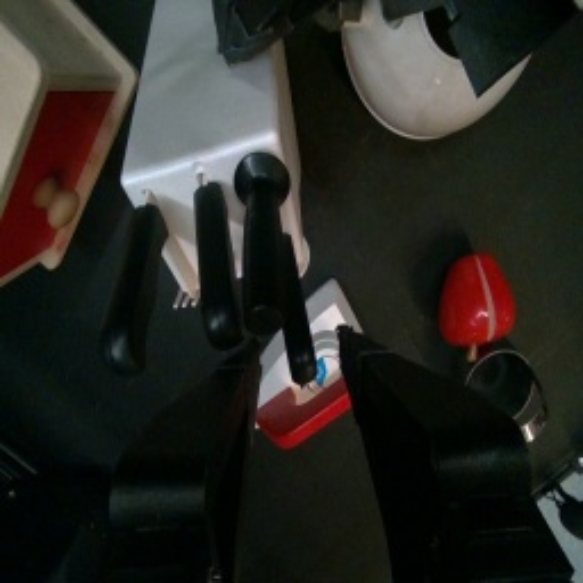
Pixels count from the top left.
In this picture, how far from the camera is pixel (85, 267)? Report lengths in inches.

12.0 inches

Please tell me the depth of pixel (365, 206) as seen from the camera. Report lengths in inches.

11.1 inches

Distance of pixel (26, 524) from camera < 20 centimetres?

No

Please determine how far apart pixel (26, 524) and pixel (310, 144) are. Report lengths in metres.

0.407 metres

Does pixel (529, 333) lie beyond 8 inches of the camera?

Yes

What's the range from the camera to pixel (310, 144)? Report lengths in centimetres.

27.0 centimetres

